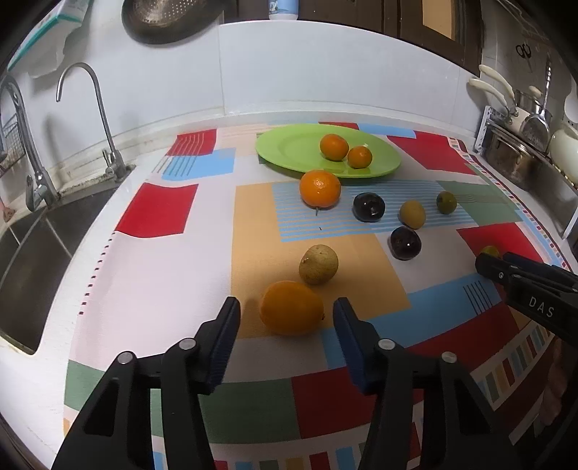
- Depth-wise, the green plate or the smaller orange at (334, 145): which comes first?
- The smaller orange.
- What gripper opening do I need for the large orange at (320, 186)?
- Around 39 millimetres, I'd say.
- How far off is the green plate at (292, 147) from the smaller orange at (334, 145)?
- Estimated: 77 millimetres.
